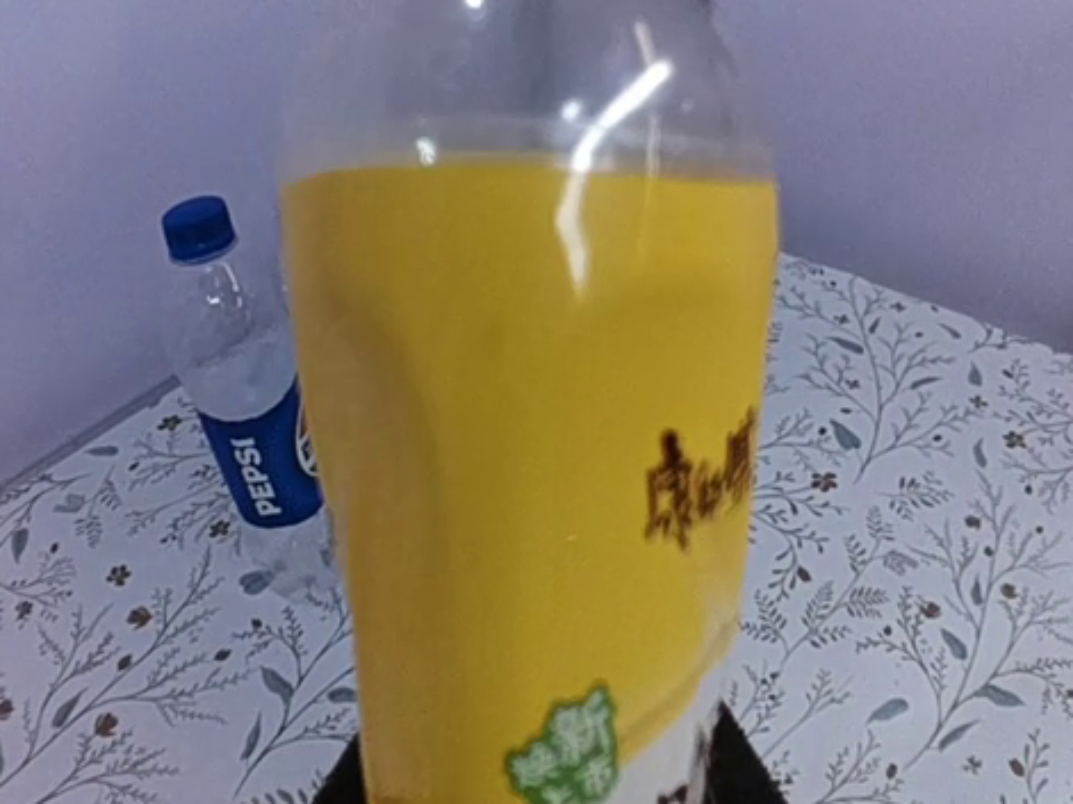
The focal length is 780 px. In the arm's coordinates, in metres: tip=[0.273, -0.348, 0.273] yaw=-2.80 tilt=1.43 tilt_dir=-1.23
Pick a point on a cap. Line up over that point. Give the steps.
Cap: pixel (197, 226)
Where the gripper would land: (548, 702)
Offset right in the image ~ -0.148 m
Offset up in the image ~ 0.220 m
Image right, in the arm's axes = (cos(yaw), sin(yaw)) = (cos(-2.80), sin(-2.80)) = (-0.942, -0.335)
Image up, in the arm's axes = (-sin(yaw), cos(yaw)) = (0.335, -0.942)
Move = offset right * image right + offset up * image up = -0.148 * (-0.942, -0.335) + 0.220 * (0.335, -0.942) = (0.213, -0.158) m
Goal = tip + move = (0.273, -0.348) + (0.213, -0.158) = (0.486, -0.506) m
Distance to move = sqrt(0.213**2 + (-0.158)**2) = 0.265 m
Lined up before the move (within 0.02 m)? 0.265 >= 0.02, so no
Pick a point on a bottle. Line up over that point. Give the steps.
Bottle: pixel (226, 324)
Where the gripper would land: (548, 702)
Offset right in the image ~ -0.142 m
Offset up in the image ~ 0.213 m
Image right, in the arm's axes = (cos(yaw), sin(yaw)) = (cos(-2.80), sin(-2.80)) = (-0.942, -0.335)
Image up, in the arm's axes = (-sin(yaw), cos(yaw)) = (0.335, -0.942)
Move = offset right * image right + offset up * image up = -0.142 * (-0.942, -0.335) + 0.213 * (0.335, -0.942) = (0.205, -0.153) m
Goal = tip + move = (0.273, -0.348) + (0.205, -0.153) = (0.478, -0.501) m
Distance to move = sqrt(0.205**2 + (-0.153)**2) = 0.256 m
Lined up before the move (within 0.02 m)? 0.256 >= 0.02, so no
